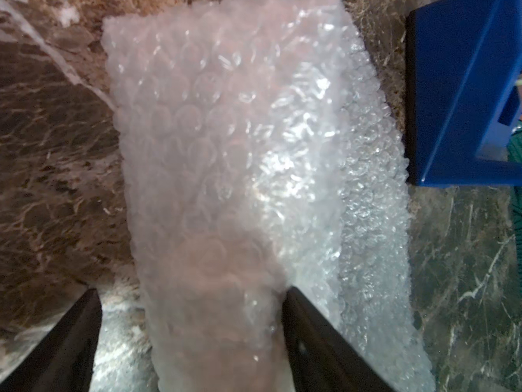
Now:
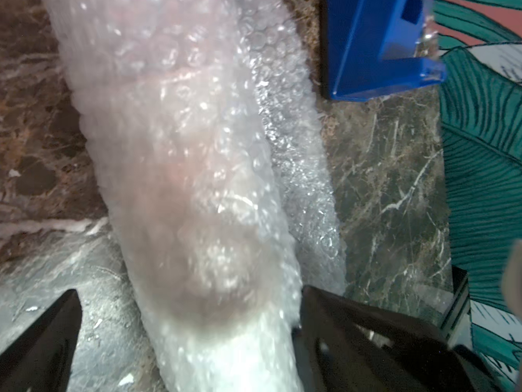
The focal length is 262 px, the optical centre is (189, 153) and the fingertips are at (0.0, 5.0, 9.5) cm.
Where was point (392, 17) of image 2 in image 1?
[490, 122]
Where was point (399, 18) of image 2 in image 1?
[496, 122]
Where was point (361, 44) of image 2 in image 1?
[453, 141]
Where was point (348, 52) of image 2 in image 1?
[438, 146]
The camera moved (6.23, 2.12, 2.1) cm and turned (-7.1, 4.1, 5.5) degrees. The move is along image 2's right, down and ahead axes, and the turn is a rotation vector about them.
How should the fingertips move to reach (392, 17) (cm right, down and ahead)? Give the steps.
Match in image 1: (490, 122)
Lens distortion: small
Corrected for the turn = (490, 122) rotated by (7.1, -4.1, -5.5) degrees = (452, 65)
Shift in x = 452 − 392 = 60 px
Pixels from centre = 452 − 189 = 263 px
Depth = (focal length × move right − pixels from centre × move ahead) / shift = (262 × 6.23 − 263 × 2.1) / 60 = (1632.26 − 552.3) / 60 = 1079.96 / 60 = 18.0 cm
Right of the camera ≈ 14.0 cm
Down from the camera ≈ -8.8 cm
Offset = (right, down, depth) − fingertips = (14.0, -8.8, 18.0) − (0.0, 5.0, 9.5) = (14.0, -13.8, 8.5) cm
Would the fingertips close on that exact spot? no
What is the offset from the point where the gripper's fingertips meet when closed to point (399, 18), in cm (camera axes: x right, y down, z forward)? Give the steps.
Match in image 1: (496, 122)
Lens distortion: small
Corrected for the turn = (496, 122) rotated by (7.1, -4.1, -5.5) degrees = (457, 65)
Shift in x = 457 − 399 = 58 px
Pixels from centre = 457 − 189 = 268 px
Depth = (focal length × move right − pixels from centre × move ahead) / shift = (262 × 6.23 − 268 × 2.1) / 58 = (1632.26 − 562.8) / 58 = 1069.46 / 58 = 18.4 cm
Right of the camera ≈ 14.8 cm
Down from the camera ≈ -9.0 cm
Offset = (right, down, depth) − fingertips = (14.8, -9.0, 18.4) − (0.0, 5.0, 9.5) = (14.8, -14.0, 8.9) cm
Would the fingertips close on that exact spot? no
